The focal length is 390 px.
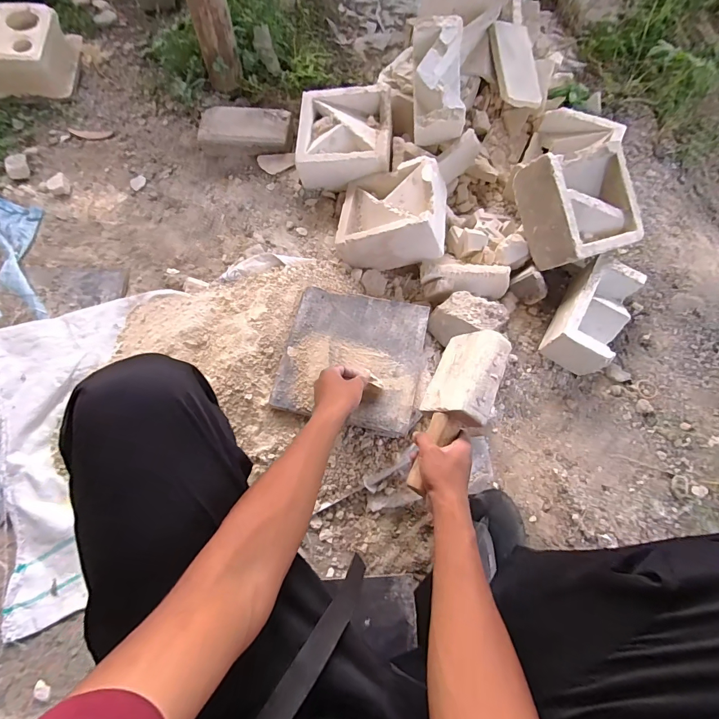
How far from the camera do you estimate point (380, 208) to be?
0.794m

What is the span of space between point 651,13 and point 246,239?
1242 mm

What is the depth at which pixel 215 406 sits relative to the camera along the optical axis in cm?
41.4

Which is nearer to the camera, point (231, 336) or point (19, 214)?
point (231, 336)

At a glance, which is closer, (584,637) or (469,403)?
(584,637)

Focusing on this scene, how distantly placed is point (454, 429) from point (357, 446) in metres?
0.199

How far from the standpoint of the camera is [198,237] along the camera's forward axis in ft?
2.879

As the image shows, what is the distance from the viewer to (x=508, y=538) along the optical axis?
61.5 centimetres

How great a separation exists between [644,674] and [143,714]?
1.112ft

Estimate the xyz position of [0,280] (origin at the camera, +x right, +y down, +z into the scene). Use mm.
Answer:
(-737, -163, 801)

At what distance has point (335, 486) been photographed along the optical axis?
0.672 m

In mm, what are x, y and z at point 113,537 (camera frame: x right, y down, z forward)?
(-211, 152, 336)

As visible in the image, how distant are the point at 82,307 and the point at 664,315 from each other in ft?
3.915

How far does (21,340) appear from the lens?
75.0cm

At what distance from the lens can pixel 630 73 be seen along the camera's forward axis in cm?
101.5

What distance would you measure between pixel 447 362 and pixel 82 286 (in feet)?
2.492

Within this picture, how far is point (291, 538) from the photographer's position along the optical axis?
0.372 meters

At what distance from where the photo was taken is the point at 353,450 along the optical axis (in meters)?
0.682

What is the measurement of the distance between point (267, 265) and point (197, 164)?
370 mm

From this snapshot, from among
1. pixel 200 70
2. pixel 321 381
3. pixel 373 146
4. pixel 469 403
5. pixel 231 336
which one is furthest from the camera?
pixel 200 70

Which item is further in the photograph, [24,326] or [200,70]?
[200,70]

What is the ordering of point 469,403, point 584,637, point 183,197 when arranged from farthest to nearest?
point 183,197, point 469,403, point 584,637

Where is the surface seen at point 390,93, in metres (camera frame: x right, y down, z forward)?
(0.070, -0.594, 0.865)
